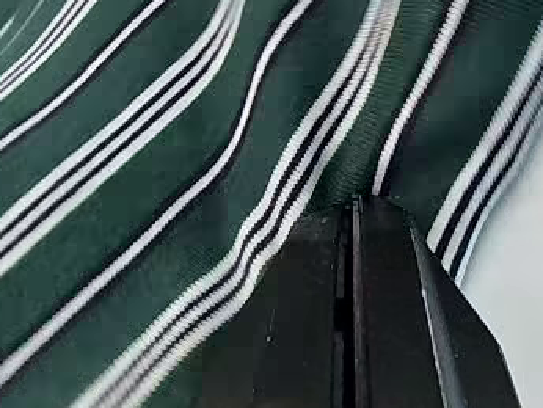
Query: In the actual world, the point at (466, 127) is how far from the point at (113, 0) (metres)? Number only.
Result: 0.116
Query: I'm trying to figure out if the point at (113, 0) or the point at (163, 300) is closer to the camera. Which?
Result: point at (163, 300)
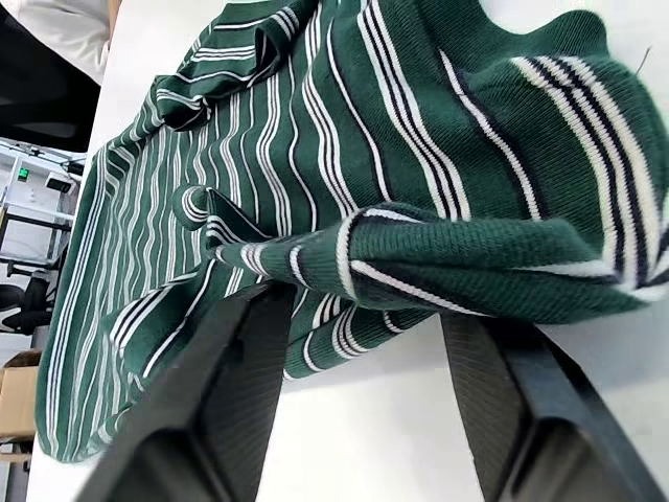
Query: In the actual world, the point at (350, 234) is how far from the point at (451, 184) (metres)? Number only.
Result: 0.052
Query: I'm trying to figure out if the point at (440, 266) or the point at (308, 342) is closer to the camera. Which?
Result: point at (440, 266)
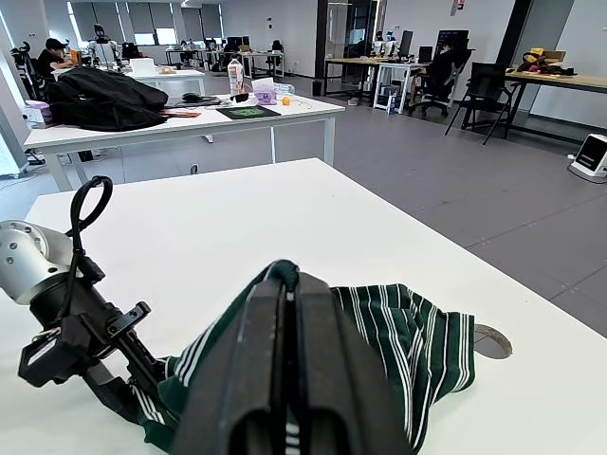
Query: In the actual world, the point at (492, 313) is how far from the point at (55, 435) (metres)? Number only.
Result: 0.474
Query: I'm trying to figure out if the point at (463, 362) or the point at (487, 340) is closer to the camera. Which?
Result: point at (463, 362)
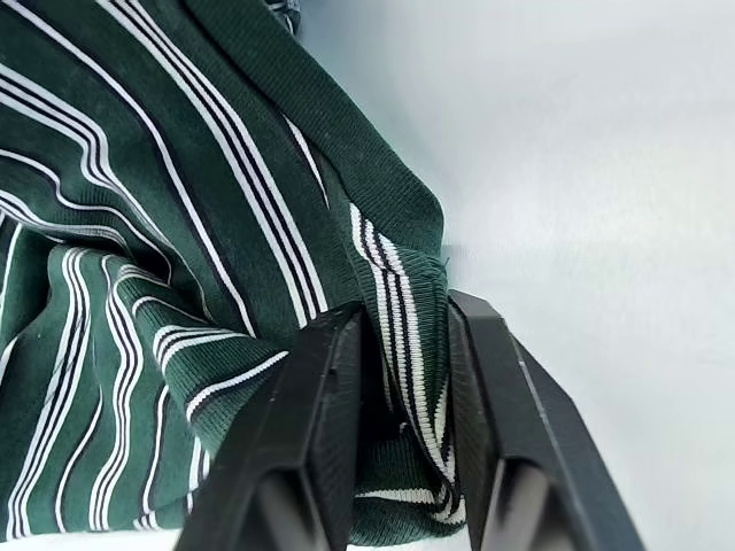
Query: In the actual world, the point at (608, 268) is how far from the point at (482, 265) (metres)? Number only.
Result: 0.034
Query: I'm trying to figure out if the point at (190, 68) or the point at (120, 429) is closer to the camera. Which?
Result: point at (190, 68)
